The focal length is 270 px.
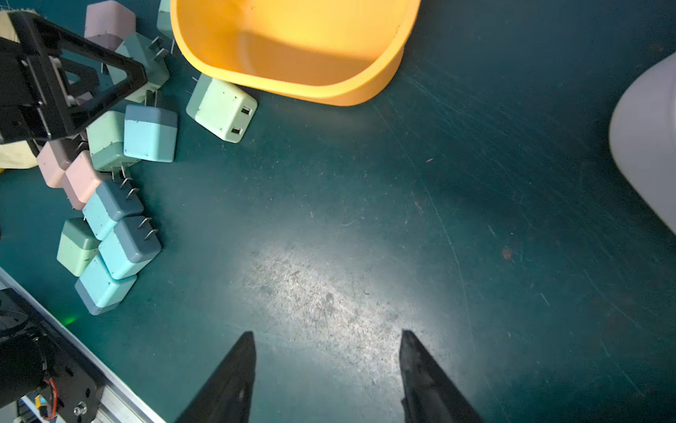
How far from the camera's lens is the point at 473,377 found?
7.88 inches

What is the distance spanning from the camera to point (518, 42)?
7.21 inches

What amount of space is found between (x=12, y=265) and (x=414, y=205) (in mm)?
506

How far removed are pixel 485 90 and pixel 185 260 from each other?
11.40 inches

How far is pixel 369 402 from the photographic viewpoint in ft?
0.718

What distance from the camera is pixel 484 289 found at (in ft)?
0.642

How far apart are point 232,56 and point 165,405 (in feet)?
1.066

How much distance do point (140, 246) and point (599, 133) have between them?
14.47 inches

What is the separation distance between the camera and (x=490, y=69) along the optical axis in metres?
0.188

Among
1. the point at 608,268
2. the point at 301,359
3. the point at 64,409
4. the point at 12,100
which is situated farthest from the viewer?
the point at 64,409

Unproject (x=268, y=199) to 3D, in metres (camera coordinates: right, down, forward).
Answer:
(-0.062, -0.010, 0.232)

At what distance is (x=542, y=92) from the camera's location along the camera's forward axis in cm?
18.2

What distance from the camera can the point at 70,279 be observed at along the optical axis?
0.299 meters

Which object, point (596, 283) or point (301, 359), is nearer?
point (596, 283)

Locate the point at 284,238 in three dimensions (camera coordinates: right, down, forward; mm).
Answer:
(-47, 21, 230)

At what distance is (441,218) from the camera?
0.200 meters

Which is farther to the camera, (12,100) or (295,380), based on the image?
(295,380)

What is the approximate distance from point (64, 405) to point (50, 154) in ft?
0.882

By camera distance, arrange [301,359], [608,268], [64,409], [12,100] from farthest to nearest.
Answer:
[64,409]
[301,359]
[608,268]
[12,100]

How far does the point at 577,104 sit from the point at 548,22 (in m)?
0.054

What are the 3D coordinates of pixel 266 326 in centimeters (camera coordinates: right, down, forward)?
(-6.5, 9.5, 23.8)

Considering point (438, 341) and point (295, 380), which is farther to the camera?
point (295, 380)

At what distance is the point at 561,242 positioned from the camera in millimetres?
184
